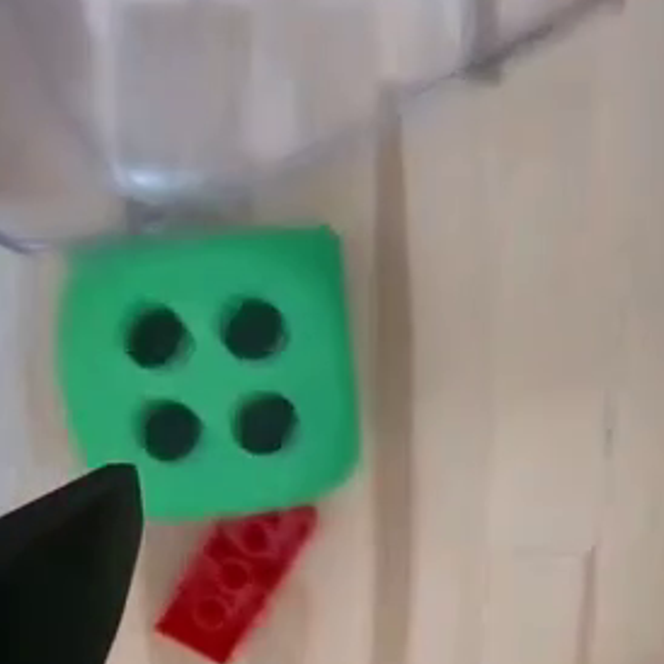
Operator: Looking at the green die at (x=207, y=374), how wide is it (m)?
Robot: approx. 0.080 m
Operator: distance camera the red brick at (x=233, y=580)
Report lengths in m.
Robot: approx. 0.280 m
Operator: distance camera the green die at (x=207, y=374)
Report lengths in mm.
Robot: approx. 209 mm
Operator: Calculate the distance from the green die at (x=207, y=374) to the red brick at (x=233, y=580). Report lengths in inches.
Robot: approx. 4.1 in
